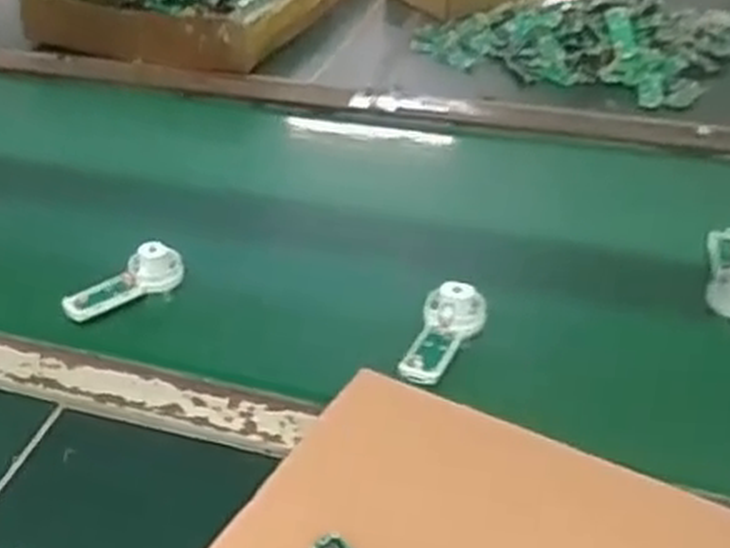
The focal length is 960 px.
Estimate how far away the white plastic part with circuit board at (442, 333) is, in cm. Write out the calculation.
Opposite edges: (466, 282), (422, 386)
Physical size ~ 7.5 cm
Size in pixels = sqrt((466 - 422)**2 + (386 - 282)**2) = 113 px
Distance = focal length * physical size / size in pixels = 960 * 7.5 / 113 = 63.7 cm
